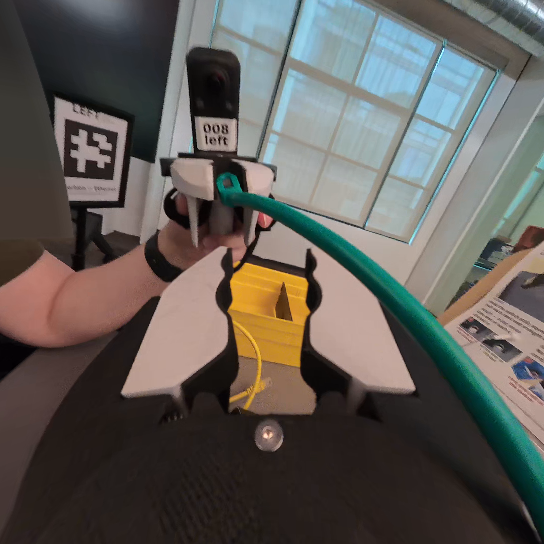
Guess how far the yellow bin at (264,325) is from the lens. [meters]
0.42m
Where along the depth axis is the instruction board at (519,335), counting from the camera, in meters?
0.34m
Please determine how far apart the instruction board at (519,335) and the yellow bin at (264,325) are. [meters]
0.36m
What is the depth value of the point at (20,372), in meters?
0.31m
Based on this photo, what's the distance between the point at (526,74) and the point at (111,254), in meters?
4.42m
